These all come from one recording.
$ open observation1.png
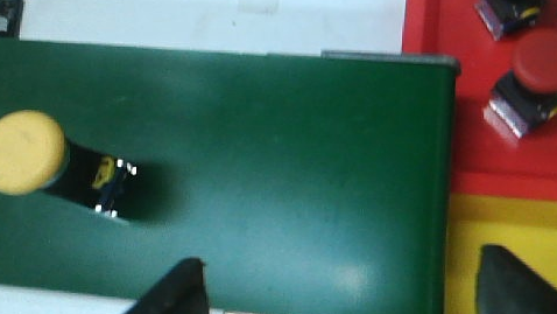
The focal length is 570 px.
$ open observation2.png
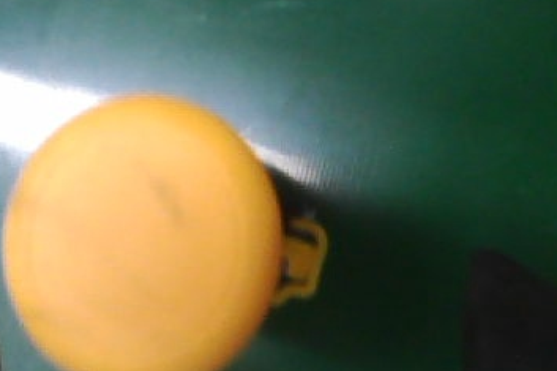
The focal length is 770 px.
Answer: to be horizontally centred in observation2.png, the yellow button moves right.
